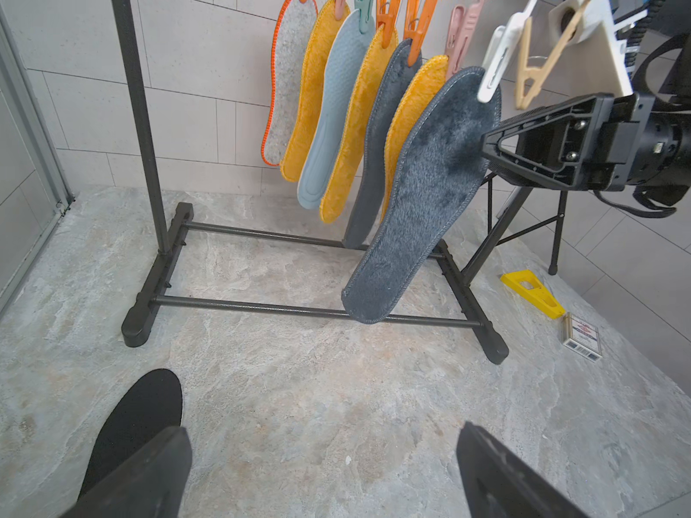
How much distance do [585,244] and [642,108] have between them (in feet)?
2.227

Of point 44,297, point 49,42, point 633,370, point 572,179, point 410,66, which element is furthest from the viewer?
point 633,370

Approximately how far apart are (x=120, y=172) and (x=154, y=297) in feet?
1.071

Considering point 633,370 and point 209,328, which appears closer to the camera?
point 209,328

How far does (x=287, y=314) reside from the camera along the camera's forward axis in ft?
1.493

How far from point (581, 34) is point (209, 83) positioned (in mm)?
571

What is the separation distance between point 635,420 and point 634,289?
1.094 feet

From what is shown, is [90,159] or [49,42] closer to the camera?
[49,42]

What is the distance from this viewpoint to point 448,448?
374 mm

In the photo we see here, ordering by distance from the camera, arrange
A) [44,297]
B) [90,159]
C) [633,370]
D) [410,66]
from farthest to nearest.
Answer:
[633,370], [90,159], [44,297], [410,66]

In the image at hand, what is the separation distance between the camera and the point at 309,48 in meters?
0.366

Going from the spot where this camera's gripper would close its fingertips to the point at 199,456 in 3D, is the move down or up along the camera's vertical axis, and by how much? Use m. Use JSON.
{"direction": "down", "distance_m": 0.143}

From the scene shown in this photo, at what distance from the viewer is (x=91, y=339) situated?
34.3 cm

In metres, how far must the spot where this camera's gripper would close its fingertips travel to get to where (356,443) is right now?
0.298

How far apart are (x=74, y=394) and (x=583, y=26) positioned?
616mm

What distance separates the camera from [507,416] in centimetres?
43.2

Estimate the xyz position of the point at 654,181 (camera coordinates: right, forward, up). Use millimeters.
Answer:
(291, 299, 68)

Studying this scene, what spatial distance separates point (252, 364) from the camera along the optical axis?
37.9 centimetres

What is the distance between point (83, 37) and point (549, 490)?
2.352ft

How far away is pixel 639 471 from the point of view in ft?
1.413

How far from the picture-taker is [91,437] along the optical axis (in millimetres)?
274

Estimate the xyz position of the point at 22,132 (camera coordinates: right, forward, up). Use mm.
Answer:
(-507, 426, 187)

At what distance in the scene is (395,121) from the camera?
11.53 inches

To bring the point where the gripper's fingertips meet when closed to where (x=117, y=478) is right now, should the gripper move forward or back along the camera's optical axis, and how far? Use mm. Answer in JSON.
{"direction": "back", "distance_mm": 31}

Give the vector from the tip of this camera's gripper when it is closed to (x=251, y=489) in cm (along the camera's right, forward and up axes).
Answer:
(-9.1, 19.1, -16.9)

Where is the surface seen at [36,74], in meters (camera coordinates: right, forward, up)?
(-0.497, 0.444, 0.280)

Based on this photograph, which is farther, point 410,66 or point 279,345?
point 279,345
